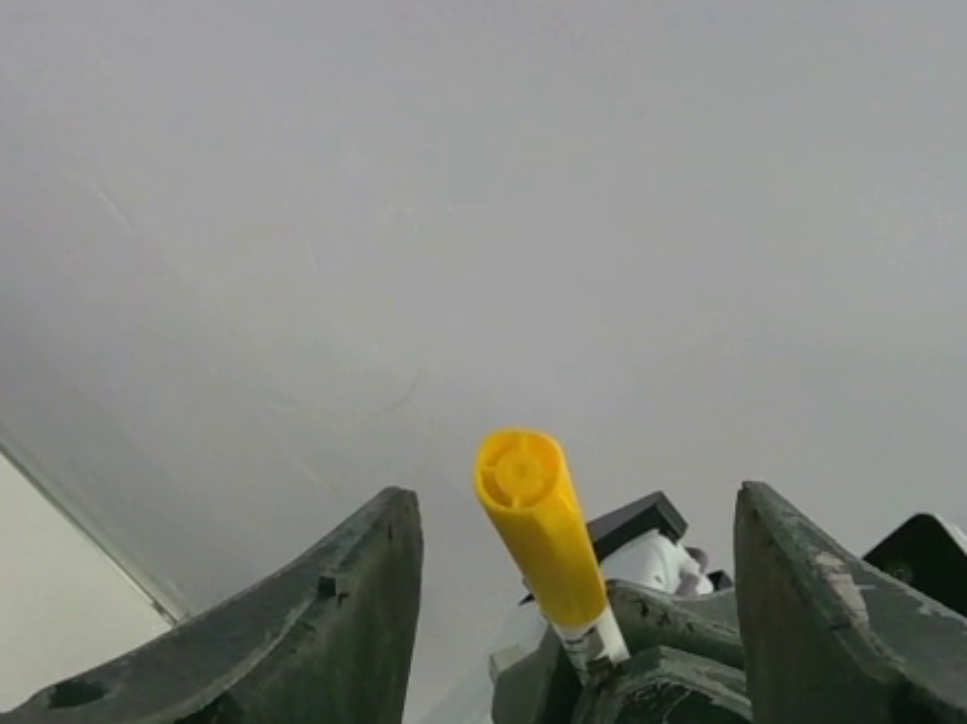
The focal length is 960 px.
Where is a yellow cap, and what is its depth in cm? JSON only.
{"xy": [522, 480], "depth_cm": 12.3}
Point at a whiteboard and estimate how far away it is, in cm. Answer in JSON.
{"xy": [829, 173], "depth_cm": 67.8}
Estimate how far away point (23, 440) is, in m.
0.774
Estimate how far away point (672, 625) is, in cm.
19.2
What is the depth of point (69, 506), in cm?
76.6
